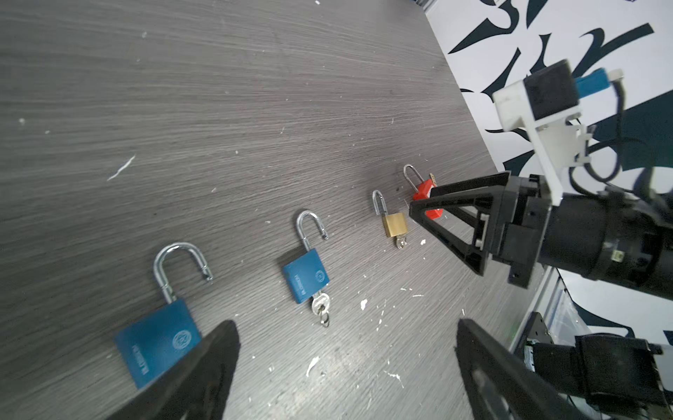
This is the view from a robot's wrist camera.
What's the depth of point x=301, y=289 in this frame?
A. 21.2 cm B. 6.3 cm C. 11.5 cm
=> A.
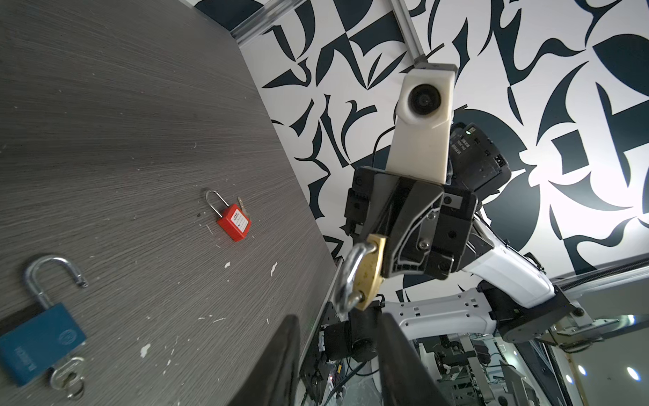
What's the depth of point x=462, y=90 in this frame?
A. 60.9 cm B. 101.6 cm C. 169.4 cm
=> A.
